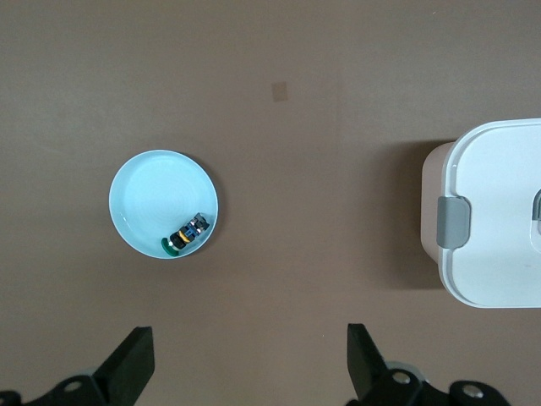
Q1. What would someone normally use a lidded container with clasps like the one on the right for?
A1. Storing things

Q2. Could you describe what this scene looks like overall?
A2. A plain brownish surface is seen from above, with a light blue round plate on the left holding a small, mostly dark toy-like object. On the right is a white lidded container with grey clasps, partly cut off by the edge of the photo. Two black gripper parts reach in from the bottom.

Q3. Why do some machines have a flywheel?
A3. A flywheel stores rotational energy and helps keep the machine's speed steady.

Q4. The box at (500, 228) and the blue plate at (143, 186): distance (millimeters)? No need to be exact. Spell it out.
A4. five hundred twenty-seven millimetres

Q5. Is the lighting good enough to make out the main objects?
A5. Yes, they're clearly lit

